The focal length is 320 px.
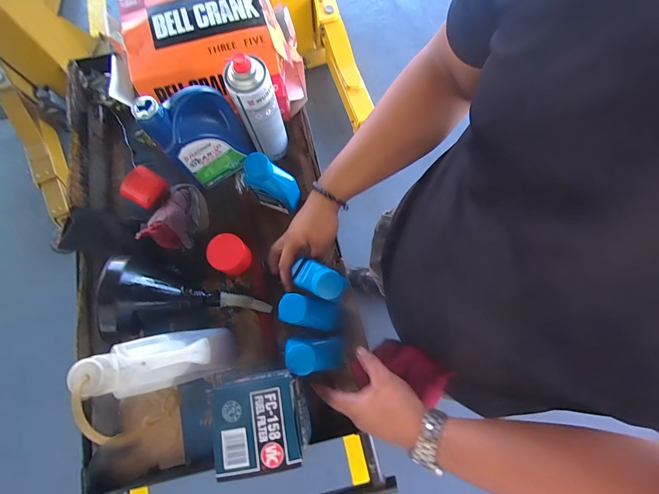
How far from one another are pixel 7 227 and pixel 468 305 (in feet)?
7.933

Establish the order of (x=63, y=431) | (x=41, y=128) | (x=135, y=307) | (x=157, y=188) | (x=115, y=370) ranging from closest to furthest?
(x=115, y=370) < (x=135, y=307) < (x=157, y=188) < (x=41, y=128) < (x=63, y=431)

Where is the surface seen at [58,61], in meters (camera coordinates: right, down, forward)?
(-1.233, -0.845, 1.464)

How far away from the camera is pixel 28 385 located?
1727mm

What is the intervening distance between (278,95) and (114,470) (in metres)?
0.669

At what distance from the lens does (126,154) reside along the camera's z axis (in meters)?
0.646

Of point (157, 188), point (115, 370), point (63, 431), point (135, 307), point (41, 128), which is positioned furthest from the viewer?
point (63, 431)

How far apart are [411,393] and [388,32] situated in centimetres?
168.2

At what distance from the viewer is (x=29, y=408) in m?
1.681

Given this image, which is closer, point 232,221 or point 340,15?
point 232,221

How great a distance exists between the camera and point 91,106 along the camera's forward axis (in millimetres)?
652

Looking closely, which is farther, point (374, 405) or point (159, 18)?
point (159, 18)

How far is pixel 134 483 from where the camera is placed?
466 mm

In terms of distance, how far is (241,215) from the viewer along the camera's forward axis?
0.622m

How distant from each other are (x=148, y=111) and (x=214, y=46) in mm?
166

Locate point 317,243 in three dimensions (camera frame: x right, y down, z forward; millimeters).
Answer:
(-17, -5, 467)

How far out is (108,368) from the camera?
355 millimetres

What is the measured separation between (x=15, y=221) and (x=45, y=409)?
41.00 inches

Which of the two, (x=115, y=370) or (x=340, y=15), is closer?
(x=115, y=370)

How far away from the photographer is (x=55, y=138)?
1448 mm

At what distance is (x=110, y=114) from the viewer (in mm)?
657

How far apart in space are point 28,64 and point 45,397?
167.4 cm

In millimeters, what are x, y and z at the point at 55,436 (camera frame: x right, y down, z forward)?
(-1420, 986, 1669)
